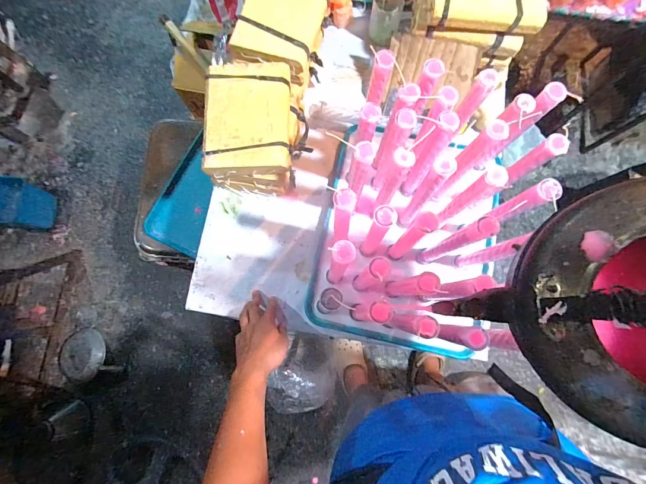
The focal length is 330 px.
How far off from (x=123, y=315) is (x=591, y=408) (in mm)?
1574

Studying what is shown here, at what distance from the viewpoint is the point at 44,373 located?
1.445 meters

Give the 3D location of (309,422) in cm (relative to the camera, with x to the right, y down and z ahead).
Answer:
(-5.3, 71.2, 131.7)

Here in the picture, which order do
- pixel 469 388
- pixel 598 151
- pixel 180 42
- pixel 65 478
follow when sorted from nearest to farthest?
pixel 469 388 → pixel 180 42 → pixel 65 478 → pixel 598 151

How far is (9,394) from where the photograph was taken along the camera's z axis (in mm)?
1359

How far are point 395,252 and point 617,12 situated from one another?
775 millimetres

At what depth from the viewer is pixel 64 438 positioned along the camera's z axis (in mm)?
1353

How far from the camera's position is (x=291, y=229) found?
72.8 centimetres

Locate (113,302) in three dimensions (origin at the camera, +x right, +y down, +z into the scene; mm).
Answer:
(-880, 253, 1406)

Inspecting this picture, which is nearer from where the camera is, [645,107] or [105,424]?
[645,107]

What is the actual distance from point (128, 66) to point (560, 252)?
190.8cm

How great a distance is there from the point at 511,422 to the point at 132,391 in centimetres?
145.3

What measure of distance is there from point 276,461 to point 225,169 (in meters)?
1.175

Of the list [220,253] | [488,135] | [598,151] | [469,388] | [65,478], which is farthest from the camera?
[598,151]

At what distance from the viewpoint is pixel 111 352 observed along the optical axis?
1.369 m

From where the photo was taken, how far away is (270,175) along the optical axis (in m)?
0.656

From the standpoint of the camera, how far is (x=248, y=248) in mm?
724

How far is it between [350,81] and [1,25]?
1542mm

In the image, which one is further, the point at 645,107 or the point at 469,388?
the point at 645,107

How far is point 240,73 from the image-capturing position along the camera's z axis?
0.640 meters

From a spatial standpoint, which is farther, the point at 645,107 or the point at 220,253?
the point at 645,107

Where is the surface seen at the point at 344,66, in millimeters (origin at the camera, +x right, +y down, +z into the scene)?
(50, -417, 795)

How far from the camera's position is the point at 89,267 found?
1419 mm
